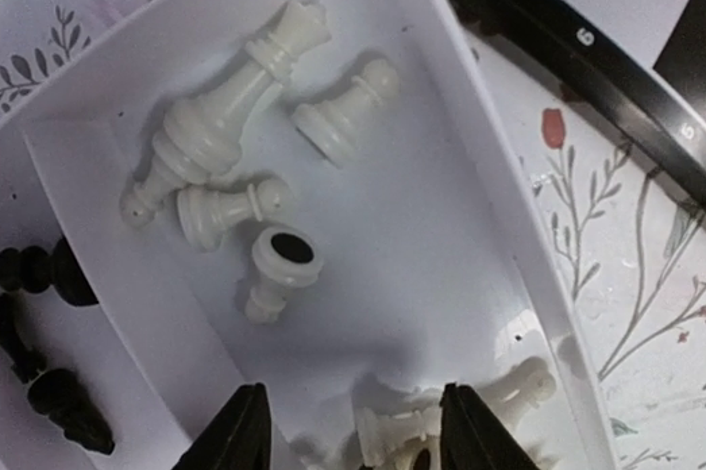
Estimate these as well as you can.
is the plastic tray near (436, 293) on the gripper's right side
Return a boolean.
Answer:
True
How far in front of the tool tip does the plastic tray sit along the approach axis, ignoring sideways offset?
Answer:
22 mm
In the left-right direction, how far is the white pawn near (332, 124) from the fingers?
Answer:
Left 5 mm
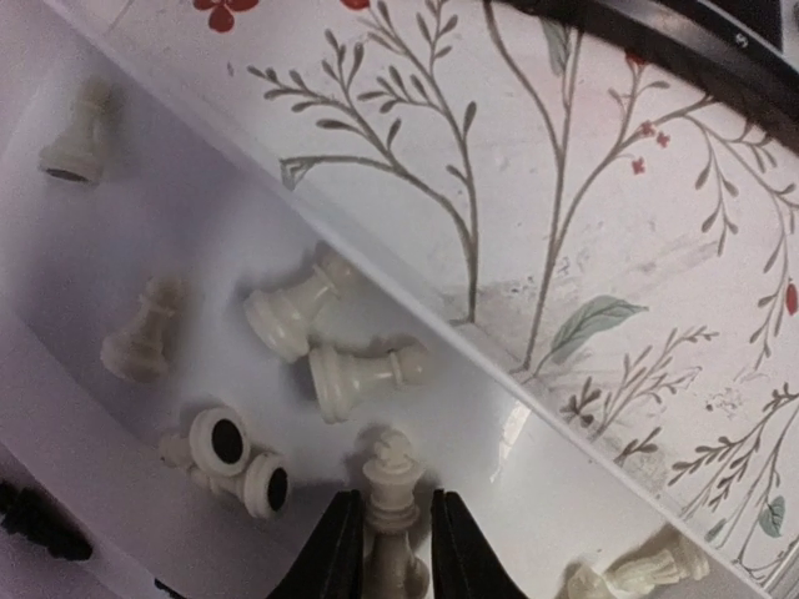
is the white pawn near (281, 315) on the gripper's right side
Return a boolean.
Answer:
False
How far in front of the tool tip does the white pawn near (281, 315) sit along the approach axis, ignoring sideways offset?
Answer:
9 mm
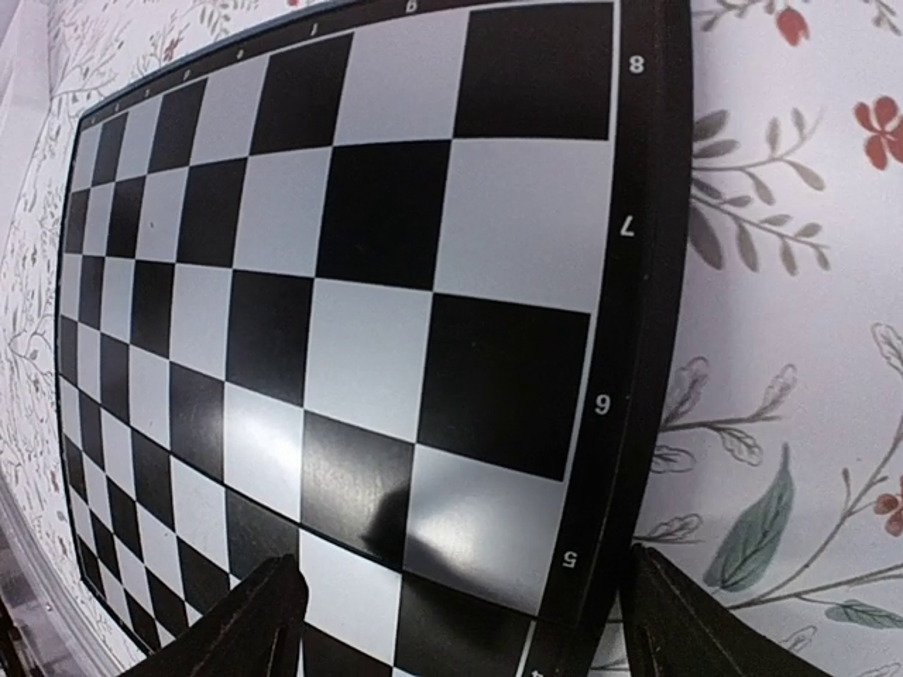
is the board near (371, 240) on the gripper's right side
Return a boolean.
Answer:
False
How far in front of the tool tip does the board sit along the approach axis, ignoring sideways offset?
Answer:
45 mm
